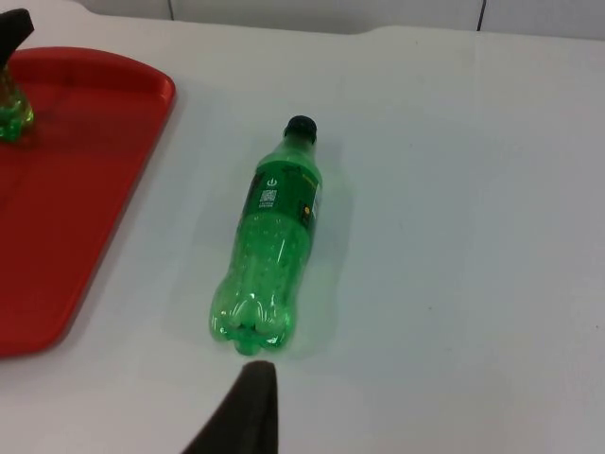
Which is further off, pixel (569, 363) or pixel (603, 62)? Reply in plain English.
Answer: I think pixel (603, 62).
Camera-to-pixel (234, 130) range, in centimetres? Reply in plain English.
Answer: I'd estimate 61.0 centimeters.
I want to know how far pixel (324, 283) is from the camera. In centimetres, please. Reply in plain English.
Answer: Approximately 47.9 centimeters.
